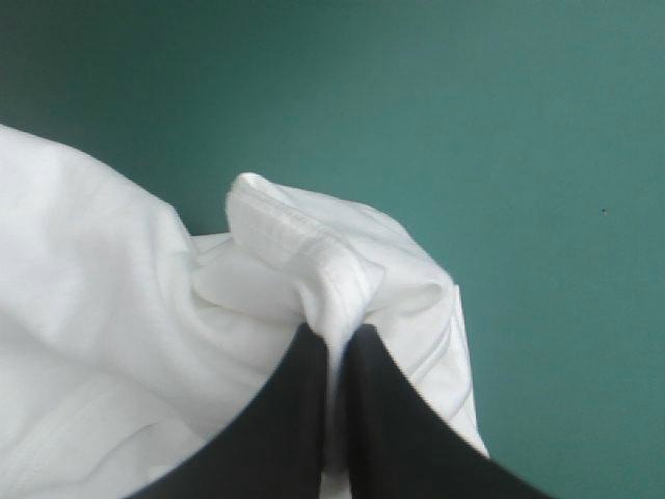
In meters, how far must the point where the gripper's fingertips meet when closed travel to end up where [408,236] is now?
0.104

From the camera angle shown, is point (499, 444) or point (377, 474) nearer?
point (377, 474)

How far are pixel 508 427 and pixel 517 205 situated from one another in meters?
0.092

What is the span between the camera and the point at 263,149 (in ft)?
0.729

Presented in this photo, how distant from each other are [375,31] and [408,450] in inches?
7.87

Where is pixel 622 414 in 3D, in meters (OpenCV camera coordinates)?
(0.119, 0.077, 0.212)

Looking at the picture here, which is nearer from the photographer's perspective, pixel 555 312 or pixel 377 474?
pixel 377 474

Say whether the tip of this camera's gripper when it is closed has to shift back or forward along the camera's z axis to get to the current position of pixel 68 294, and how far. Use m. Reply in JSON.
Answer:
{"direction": "forward", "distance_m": 0.058}

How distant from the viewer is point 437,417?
0.265 feet

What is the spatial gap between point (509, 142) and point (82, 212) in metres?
0.174

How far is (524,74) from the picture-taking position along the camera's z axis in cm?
23.0

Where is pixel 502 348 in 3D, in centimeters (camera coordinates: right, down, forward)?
(7.1, 5.1, 21.4)

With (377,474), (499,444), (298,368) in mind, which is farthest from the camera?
(499,444)

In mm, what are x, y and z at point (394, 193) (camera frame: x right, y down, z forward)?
(27, -14, 222)

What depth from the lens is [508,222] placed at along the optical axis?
0.729 feet

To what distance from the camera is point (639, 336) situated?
21.6cm

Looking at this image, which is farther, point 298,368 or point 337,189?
point 337,189

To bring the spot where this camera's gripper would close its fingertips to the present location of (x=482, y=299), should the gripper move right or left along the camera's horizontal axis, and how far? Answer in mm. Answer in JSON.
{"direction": "right", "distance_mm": 63}

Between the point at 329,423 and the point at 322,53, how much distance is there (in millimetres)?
170

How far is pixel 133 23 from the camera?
229 mm

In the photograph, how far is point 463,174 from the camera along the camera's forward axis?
8.82 inches

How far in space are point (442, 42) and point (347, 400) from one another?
18.0cm

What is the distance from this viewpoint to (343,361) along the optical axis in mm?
108

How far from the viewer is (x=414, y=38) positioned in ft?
0.760

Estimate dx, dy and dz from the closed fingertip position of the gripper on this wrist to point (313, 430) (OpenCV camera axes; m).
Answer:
(-0.004, -0.001, -0.043)

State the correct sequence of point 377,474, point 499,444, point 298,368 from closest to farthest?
point 377,474 → point 298,368 → point 499,444

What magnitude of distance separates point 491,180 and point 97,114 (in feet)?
0.566
